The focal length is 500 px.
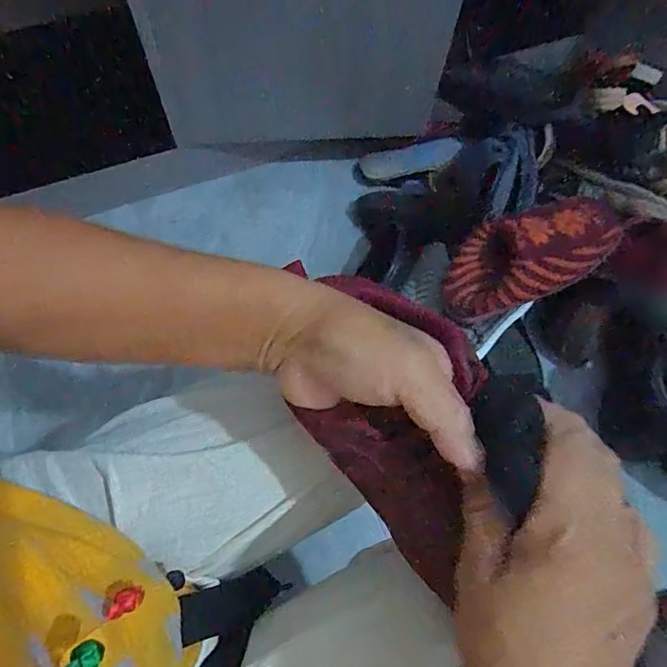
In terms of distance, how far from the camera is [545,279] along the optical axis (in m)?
0.629

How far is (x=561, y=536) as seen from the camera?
18.6 cm

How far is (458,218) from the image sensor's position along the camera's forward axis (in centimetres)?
85.7

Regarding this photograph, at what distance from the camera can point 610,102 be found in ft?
2.564

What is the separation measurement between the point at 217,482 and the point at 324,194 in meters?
0.676

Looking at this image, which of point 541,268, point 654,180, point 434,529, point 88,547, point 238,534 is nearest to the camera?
point 434,529

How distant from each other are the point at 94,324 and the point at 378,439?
5.83 inches

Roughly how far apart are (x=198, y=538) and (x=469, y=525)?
0.684 feet

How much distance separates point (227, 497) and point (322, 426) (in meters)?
0.125

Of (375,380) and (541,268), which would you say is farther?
(541,268)

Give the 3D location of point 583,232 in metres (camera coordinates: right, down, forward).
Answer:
(0.308, -0.125, 0.619)

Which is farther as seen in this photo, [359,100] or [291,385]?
[359,100]

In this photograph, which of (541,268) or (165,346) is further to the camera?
(541,268)

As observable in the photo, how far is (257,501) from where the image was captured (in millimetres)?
341

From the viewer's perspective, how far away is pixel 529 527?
0.195 m

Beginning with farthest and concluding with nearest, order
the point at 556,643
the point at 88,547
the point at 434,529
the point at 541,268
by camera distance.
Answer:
1. the point at 541,268
2. the point at 88,547
3. the point at 434,529
4. the point at 556,643

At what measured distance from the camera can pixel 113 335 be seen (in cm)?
25.1

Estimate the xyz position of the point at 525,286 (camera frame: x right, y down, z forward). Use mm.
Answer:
(243, -60, 636)

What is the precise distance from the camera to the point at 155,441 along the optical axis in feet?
1.140

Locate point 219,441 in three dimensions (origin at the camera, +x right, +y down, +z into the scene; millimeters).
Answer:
(-77, 73, 339)

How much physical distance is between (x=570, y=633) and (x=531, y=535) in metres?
0.034

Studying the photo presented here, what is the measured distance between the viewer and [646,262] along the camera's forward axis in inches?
28.68

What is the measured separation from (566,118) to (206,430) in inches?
29.81
